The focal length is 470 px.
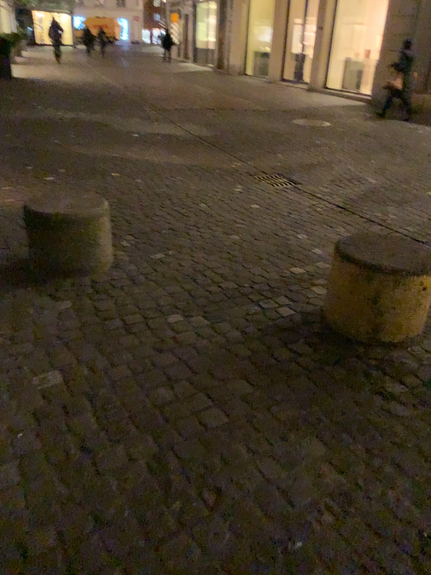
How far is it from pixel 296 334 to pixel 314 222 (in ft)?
6.31

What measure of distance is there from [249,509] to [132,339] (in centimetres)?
107

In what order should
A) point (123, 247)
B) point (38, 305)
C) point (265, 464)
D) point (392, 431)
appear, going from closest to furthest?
point (265, 464)
point (392, 431)
point (38, 305)
point (123, 247)

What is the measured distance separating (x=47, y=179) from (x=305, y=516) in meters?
4.36

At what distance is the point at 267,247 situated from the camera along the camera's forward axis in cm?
352

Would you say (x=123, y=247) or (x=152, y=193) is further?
(x=152, y=193)

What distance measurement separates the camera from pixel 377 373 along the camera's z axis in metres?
2.11

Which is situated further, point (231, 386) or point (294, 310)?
point (294, 310)

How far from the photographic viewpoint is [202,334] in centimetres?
235

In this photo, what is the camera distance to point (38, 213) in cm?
279

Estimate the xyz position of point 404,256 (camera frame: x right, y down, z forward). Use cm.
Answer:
(90, -12, 226)

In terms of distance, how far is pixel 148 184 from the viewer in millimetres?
4852

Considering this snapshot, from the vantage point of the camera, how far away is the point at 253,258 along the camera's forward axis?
10.9ft

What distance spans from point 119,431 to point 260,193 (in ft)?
11.5

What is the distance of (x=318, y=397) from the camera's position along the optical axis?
6.36ft

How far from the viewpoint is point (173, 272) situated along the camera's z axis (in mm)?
3033

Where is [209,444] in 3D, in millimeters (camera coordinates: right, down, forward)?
(-21, 579, 1680)

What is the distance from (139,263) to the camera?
10.3ft

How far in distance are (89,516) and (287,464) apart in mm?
652

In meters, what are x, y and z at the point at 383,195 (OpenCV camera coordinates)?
(1.74, -0.88, 4.87)

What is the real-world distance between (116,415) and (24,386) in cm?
44

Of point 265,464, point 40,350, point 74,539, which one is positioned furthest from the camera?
point 40,350

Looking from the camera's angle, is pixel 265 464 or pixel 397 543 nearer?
pixel 397 543
